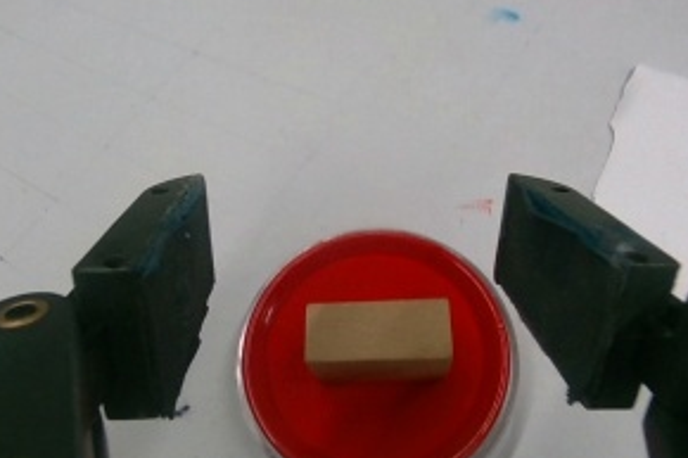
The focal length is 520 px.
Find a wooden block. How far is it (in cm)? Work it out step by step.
Position in the image: (383, 338)
Edge pixels: (306, 342), (451, 338)
Span in pixels = √((451 − 306)² + (342 − 338)²) = 145 px
Physical span ≈ 3.5 cm
Depth = focal length × physical span ÷ span in pixels = 520 × 3.5 ÷ 145 = 12.6 cm
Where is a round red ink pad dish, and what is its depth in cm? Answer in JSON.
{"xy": [373, 440], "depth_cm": 13.6}
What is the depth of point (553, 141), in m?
0.19
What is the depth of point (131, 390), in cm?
7.9
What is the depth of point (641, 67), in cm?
19.5
